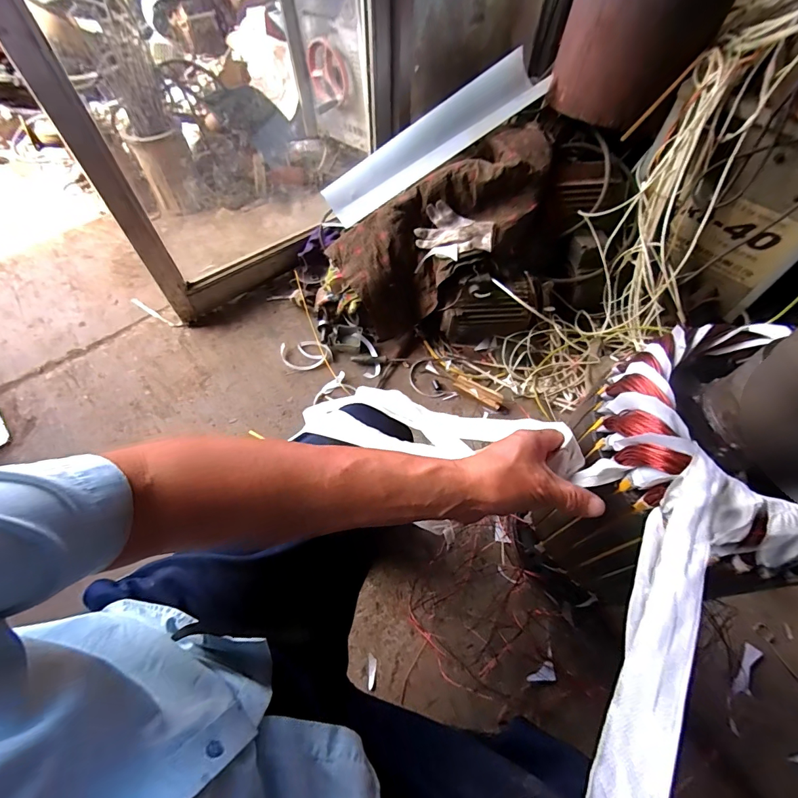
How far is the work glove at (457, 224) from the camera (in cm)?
99.4
